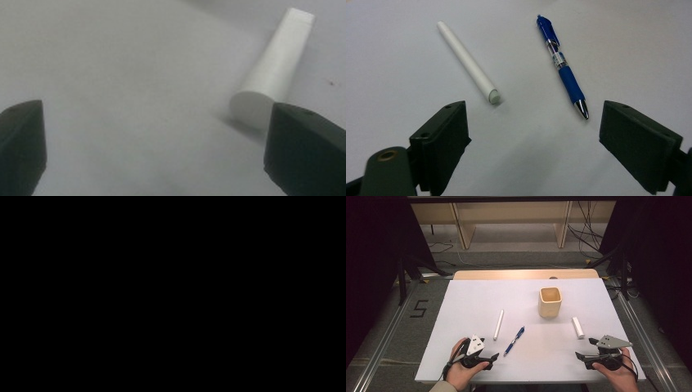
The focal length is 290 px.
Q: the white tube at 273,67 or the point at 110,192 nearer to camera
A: the point at 110,192
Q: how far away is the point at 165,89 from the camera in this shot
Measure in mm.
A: 180 mm
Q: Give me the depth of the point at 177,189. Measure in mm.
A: 146 mm
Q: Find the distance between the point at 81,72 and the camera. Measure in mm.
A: 179 mm
